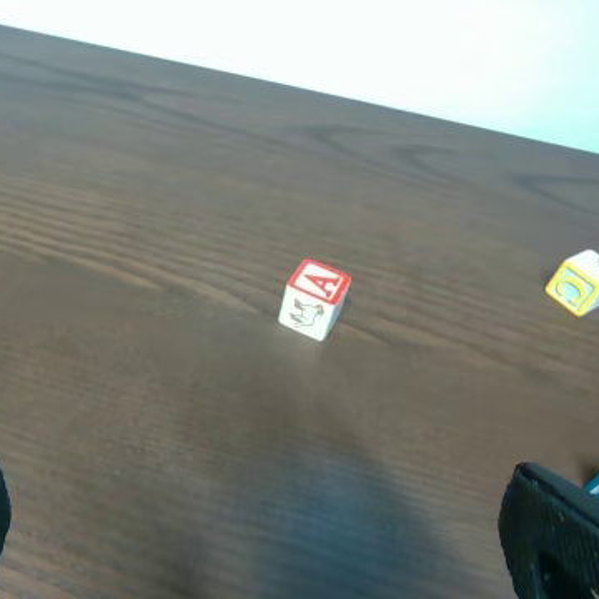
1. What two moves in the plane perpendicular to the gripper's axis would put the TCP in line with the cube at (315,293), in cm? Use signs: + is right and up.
[3.7, -5.8]
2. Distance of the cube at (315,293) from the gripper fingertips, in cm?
21.7
